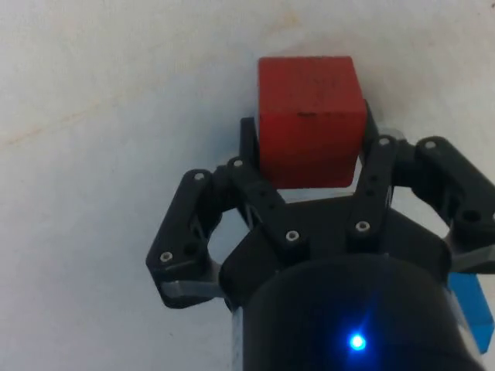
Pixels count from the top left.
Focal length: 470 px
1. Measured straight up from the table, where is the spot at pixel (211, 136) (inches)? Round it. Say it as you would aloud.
zero inches
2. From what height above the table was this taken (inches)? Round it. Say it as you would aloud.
nine inches
